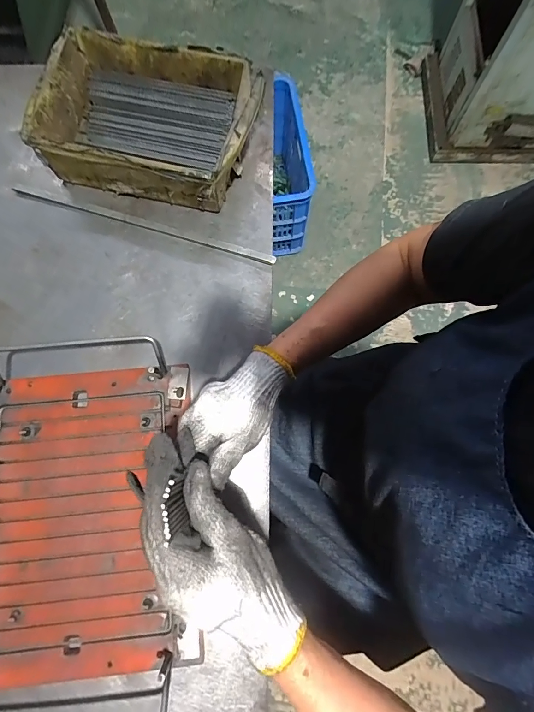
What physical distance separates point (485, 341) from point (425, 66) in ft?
4.99

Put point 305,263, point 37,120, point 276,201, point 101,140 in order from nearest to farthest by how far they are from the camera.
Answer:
1. point 37,120
2. point 101,140
3. point 276,201
4. point 305,263

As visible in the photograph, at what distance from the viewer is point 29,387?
424 mm

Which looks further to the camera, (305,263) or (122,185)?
(305,263)

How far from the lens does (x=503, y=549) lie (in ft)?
0.69

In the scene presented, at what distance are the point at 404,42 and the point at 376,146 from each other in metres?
0.46

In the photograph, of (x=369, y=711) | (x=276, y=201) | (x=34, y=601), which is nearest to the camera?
(x=369, y=711)

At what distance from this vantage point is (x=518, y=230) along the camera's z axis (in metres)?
0.25

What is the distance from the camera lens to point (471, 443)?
241mm

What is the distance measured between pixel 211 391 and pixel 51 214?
1.171 ft

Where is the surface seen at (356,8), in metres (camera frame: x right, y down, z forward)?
(0.361, -1.397, 1.482)

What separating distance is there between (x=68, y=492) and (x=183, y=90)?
52.5 cm

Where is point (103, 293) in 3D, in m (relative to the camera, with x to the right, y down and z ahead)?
(-0.205, -0.078, 0.462)

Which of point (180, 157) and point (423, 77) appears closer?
point (180, 157)

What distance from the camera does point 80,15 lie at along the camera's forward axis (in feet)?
5.03

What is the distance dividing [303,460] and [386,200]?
41.65 inches

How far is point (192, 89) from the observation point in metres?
0.49

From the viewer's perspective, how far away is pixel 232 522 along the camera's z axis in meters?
0.26

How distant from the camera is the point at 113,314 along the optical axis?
0.46 meters

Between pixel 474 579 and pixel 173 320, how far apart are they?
0.38 meters

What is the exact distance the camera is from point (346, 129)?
53.05 inches

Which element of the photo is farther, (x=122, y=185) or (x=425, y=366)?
(x=122, y=185)

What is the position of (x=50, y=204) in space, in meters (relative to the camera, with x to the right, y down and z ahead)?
(-0.284, -0.199, 0.485)
